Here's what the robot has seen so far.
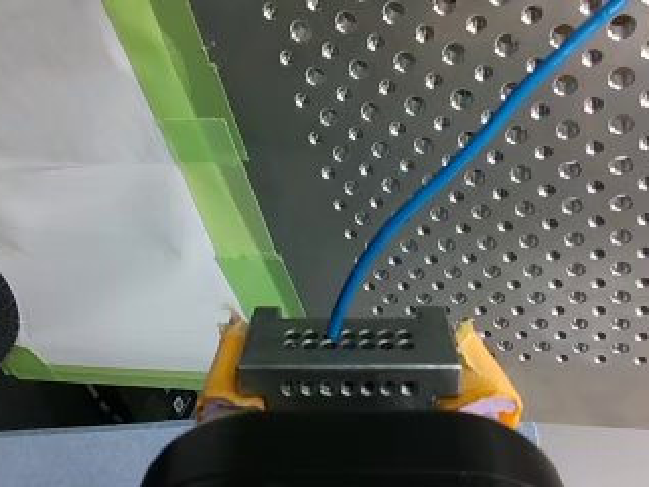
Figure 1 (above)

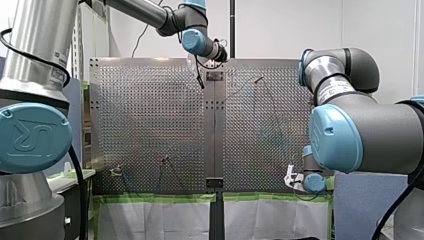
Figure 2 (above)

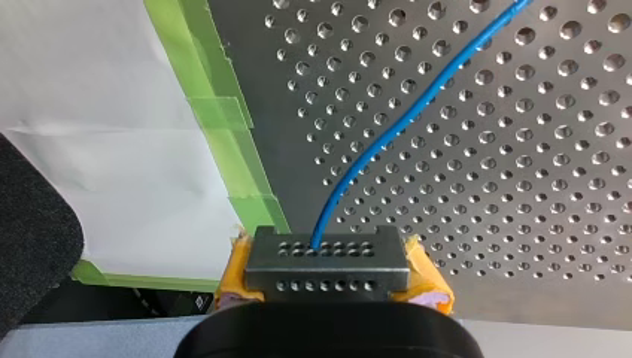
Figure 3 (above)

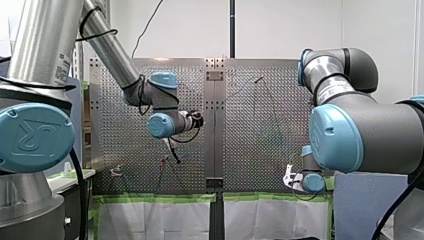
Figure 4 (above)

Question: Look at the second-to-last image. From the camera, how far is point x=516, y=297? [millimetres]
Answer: About 367 millimeters

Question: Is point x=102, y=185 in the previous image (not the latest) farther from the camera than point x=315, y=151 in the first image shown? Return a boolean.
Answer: True

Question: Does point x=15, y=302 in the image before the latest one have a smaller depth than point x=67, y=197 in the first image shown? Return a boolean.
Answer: False

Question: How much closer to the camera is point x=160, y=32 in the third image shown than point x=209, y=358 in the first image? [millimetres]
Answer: 181 millimeters

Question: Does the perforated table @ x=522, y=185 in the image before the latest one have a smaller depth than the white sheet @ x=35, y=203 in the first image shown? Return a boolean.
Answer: True

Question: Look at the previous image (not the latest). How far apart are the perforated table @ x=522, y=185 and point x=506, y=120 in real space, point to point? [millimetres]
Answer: About 53 millimeters

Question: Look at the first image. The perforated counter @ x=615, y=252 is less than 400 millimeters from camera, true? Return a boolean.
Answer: True

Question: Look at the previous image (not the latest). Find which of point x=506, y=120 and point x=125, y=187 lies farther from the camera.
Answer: Point x=125, y=187

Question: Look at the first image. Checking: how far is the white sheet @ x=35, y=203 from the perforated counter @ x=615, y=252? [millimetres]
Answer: About 347 millimeters

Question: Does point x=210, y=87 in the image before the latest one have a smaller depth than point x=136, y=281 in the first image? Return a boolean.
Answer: True

